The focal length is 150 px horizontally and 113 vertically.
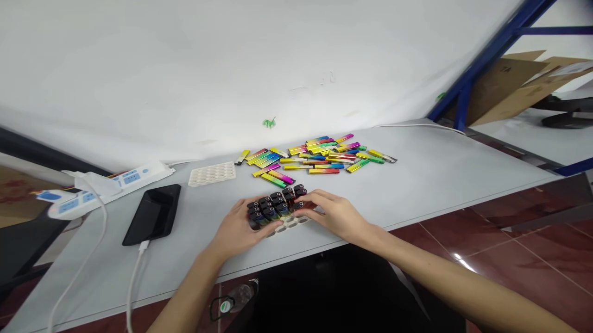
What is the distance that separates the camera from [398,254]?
0.205 metres

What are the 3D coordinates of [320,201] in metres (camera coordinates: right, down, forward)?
(0.033, 0.072, 0.231)

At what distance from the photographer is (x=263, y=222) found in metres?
0.294

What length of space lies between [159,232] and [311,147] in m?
0.441

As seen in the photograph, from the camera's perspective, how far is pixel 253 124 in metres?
0.430

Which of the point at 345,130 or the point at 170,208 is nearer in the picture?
the point at 170,208

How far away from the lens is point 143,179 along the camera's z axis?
0.395 meters

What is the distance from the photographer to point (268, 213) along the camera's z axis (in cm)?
24.7

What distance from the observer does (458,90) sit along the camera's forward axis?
1.571 feet

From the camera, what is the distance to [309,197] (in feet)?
0.802

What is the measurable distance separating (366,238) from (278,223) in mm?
145

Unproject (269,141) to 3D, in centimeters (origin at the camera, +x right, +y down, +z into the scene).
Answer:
(-9.6, -10.7, 47.4)

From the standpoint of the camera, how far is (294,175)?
39.1 cm

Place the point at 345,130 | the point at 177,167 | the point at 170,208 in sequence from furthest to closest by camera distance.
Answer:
the point at 345,130
the point at 177,167
the point at 170,208

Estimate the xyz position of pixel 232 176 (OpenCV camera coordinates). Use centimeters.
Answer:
(-18.2, 3.4, 39.7)

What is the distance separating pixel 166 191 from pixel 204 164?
13.6cm

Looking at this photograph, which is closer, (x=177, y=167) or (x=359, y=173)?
(x=359, y=173)

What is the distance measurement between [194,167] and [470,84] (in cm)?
91.3

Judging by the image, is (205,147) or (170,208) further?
(205,147)

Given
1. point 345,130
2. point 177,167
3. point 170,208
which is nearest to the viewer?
point 170,208

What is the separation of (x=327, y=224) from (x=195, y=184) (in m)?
0.358

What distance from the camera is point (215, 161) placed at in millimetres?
468

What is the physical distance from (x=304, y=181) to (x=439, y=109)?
24.60 inches
